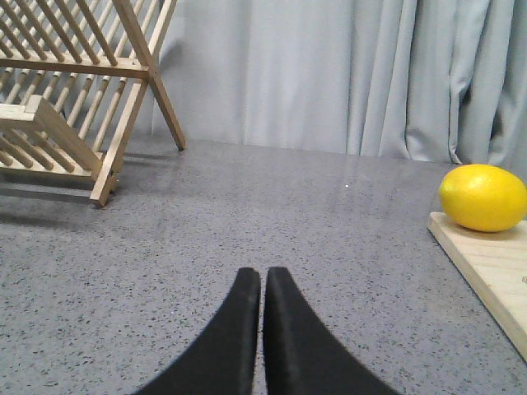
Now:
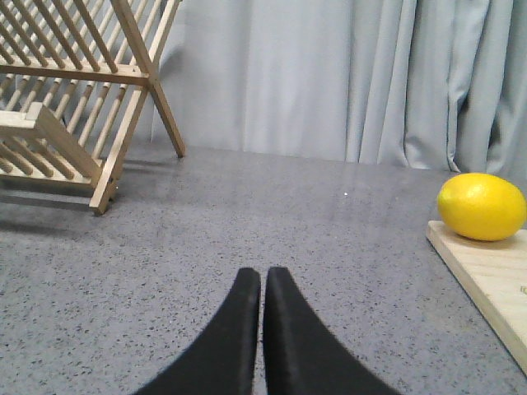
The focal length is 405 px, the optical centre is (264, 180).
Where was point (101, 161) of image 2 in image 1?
[101, 154]
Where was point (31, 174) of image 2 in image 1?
[31, 167]
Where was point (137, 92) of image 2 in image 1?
[137, 85]
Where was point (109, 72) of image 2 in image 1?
[108, 65]
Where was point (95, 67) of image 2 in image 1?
[94, 60]
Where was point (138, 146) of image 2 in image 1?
[139, 139]
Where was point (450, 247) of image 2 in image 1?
[451, 238]
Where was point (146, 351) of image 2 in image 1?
[147, 341]
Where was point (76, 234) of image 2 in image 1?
[77, 227]
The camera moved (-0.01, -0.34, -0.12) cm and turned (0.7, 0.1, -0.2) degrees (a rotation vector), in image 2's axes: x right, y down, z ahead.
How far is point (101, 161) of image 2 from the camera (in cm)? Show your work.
Same point in image 1: (101, 154)
Lens distortion: small
Corrected for the turn = (101, 154) rotated by (-0.7, -0.1, 0.2) degrees = (100, 158)
Parallax in y = 158 − 161 = -3 px, too small to triangulate
Estimated depth ≈ 47.4 cm
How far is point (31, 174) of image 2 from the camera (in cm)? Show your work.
Same point in image 1: (31, 167)
Lens distortion: small
Corrected for the turn = (31, 167) rotated by (-0.7, -0.1, 0.2) degrees = (30, 171)
Parallax in y = 171 − 174 = -3 px, too small to triangulate
Estimated depth ≈ 44.3 cm
